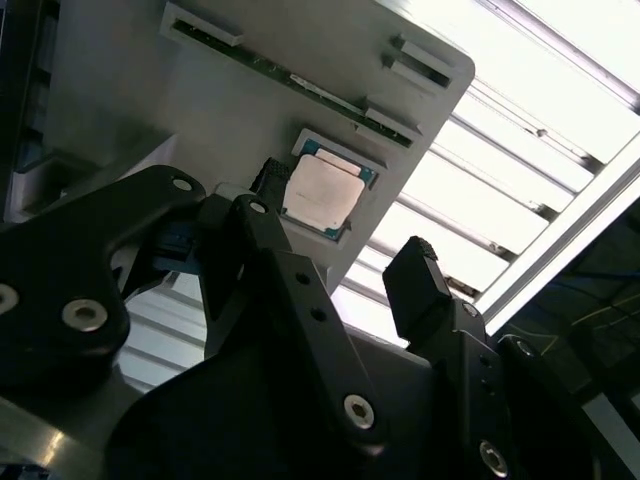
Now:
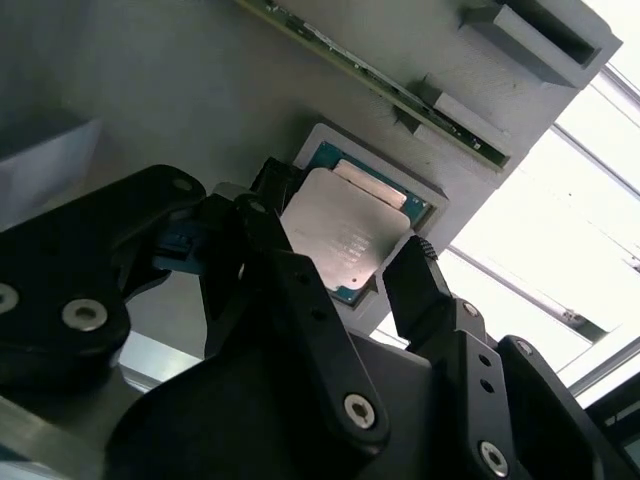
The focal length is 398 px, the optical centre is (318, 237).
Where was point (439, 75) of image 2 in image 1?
[373, 95]
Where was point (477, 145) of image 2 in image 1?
[395, 136]
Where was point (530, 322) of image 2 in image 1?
[463, 251]
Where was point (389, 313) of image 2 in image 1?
[365, 249]
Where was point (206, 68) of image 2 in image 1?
[237, 101]
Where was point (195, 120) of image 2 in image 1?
[232, 132]
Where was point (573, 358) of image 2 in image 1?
[499, 276]
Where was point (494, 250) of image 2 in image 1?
[429, 201]
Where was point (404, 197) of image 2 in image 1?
[359, 168]
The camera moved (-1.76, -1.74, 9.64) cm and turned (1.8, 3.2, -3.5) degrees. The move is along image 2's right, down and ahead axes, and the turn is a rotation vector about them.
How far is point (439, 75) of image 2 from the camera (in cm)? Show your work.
Match in image 1: (373, 95)
Lens distortion: small
With the camera's turn undone = (373, 95) rotated by (-1.8, -3.2, 3.5) degrees = (358, 113)
Shift in x = 358 − 439 = -81 px
Pixels from centre = 358 − 318 = 40 px
Depth = (focal length × move right − pixels from centre × move ahead) / shift = (398 × (-1.76) − 40 × 9.64) / (-81) = (-700.48 − 385.6) / (-81) = -1086.08 / (-81) = 13.4 cm
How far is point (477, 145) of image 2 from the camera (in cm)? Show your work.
Match in image 1: (395, 136)
Lens distortion: small
With the camera's turn undone = (395, 136) rotated by (-1.8, -3.2, 3.5) degrees = (377, 154)
Shift in x = 377 − 477 = -100 px
Pixels from centre = 377 − 318 = 59 px
Depth = (focal length × move right − pixels from centre × move ahead) / shift = (398 × (-1.76) − 59 × 9.64) / (-100) = (-700.48 − 568.76) / (-100) = -1269.24 / (-100) = 12.7 cm
